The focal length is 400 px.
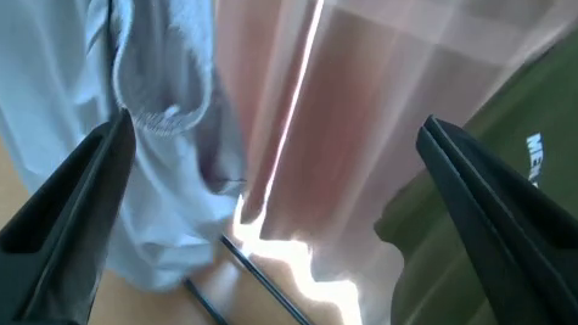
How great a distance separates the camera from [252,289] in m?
1.09

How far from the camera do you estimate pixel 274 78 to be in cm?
74.4

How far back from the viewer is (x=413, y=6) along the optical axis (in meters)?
0.54

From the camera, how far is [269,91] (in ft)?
2.53

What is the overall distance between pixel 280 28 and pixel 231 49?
0.14m

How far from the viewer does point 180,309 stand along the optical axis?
102.5 centimetres

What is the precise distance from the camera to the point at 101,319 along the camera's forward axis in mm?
977

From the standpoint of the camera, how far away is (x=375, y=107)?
68.1cm

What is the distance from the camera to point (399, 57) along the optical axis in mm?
609

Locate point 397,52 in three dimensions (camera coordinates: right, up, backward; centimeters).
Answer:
(15.9, 16.3, -60.2)

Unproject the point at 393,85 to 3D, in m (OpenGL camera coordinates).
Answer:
(0.164, 0.122, -0.645)

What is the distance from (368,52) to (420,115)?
13.7 cm

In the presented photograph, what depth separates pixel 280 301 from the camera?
1.07 metres

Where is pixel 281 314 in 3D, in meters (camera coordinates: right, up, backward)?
(-0.022, -0.398, -1.061)

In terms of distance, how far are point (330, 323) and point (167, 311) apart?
16.71 inches
